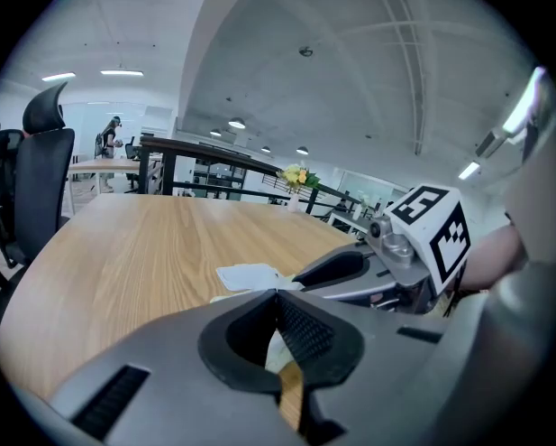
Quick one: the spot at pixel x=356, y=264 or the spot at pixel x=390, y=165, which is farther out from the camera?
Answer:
the spot at pixel x=390, y=165
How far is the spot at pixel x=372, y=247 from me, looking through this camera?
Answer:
approximately 14.3cm
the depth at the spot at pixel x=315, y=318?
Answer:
approximately 6.5cm
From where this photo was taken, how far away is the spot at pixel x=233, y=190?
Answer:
approximately 94.6cm
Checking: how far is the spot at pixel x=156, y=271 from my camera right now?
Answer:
approximately 18.5cm
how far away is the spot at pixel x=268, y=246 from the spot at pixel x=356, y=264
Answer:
approximately 27.3cm
